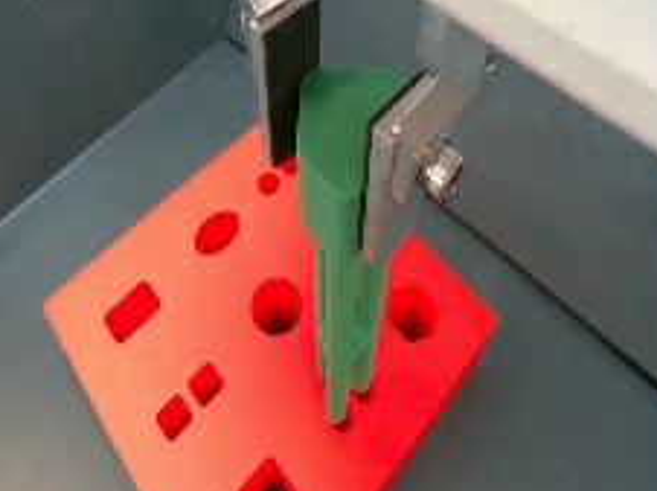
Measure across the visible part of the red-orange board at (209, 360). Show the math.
Actual size ≈ 23.9 cm
Edges: (83, 271), (386, 487)
Size in the image = √((386 − 83)² + (487 − 271)²) = 372 px
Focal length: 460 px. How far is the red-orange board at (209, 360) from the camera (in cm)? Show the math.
Distance from the camera = focal length × actual size / size in the image = 460 × 23.9 / 372 = 29.6 cm
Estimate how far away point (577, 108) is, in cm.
35.4
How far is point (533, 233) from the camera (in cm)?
37.8
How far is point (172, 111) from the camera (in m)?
0.475
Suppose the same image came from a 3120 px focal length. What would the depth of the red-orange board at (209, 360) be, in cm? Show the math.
Distance from the camera = focal length × actual size / size in the image = 3120 × 23.9 / 372 = 200.5 cm
